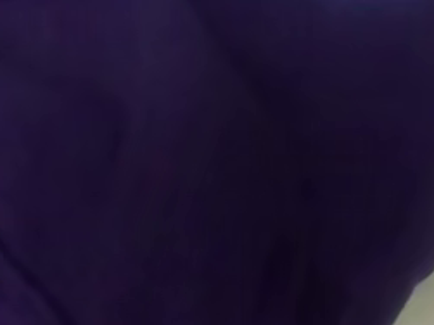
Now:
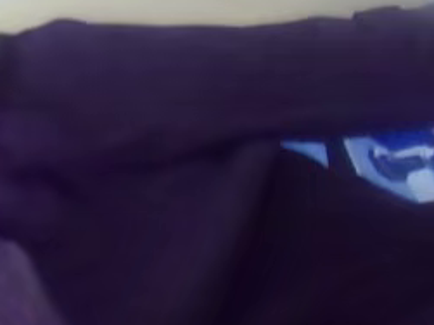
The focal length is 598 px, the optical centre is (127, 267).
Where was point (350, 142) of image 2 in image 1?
out of view
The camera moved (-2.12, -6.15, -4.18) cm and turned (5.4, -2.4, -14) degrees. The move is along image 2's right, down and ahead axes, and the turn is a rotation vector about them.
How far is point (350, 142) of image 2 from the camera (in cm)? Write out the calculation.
In image 1: out of view, so can't triangulate
Depth ≈ 37.4 cm
